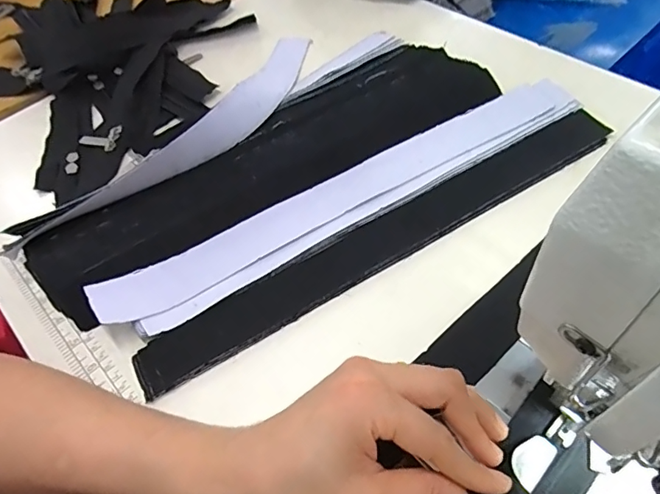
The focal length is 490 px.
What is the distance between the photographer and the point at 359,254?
347mm

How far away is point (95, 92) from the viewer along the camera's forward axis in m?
0.50

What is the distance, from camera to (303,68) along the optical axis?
0.51m

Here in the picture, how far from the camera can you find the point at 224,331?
32.2cm

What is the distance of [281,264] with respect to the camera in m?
0.35

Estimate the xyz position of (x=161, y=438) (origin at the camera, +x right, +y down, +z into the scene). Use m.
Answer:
(-0.085, 0.097, 0.245)

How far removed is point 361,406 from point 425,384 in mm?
41

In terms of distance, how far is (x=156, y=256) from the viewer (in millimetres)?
350

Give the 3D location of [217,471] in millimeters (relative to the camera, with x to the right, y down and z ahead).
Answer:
(-54, 107, 232)

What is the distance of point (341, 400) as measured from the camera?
0.736 feet

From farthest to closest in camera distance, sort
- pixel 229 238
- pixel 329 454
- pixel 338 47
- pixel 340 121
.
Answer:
pixel 338 47, pixel 340 121, pixel 229 238, pixel 329 454

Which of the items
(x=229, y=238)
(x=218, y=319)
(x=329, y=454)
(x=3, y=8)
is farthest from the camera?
(x=3, y=8)

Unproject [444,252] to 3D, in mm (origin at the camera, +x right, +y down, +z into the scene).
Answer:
(84, 4, 358)

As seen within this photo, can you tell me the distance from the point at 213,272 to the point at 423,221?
0.16 metres

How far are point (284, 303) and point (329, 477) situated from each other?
135 mm

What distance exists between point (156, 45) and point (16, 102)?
0.511 feet

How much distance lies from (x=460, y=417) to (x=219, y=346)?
155 mm

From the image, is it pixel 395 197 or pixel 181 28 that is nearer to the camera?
pixel 395 197

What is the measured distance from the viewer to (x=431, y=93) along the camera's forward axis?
1.427ft

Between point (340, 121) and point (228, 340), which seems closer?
point (228, 340)

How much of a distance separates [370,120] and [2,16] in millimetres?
606

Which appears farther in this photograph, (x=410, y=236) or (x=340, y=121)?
(x=340, y=121)

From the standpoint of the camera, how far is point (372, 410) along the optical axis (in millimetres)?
218
